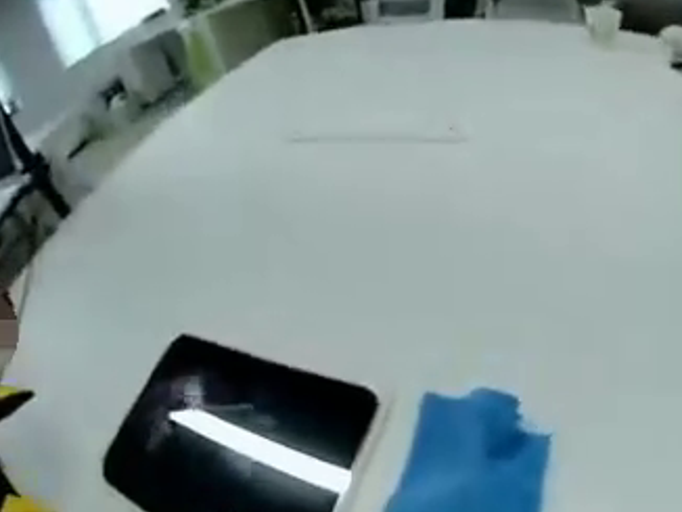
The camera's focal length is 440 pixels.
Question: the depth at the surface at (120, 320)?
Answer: 46.6 cm

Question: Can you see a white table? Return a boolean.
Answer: True

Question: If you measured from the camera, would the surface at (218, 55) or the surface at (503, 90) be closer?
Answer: The surface at (503, 90)

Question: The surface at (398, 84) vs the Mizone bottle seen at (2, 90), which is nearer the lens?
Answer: Not in the image

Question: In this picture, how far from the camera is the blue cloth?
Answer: 22.1 cm

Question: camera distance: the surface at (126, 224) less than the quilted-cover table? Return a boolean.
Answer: Can't see any quilted-cover table

